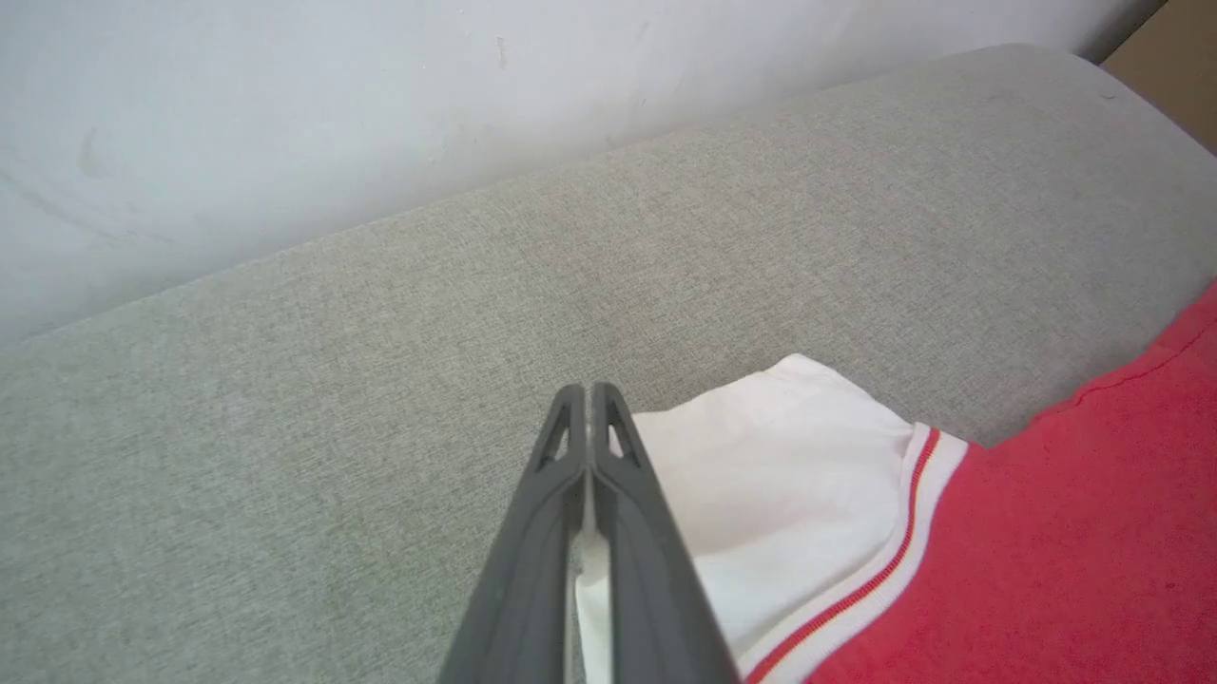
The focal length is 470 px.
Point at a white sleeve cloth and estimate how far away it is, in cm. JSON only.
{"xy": [775, 454], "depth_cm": 16.5}
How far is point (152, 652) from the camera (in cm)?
13.1
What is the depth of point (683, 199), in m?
0.24
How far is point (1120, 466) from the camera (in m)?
0.17
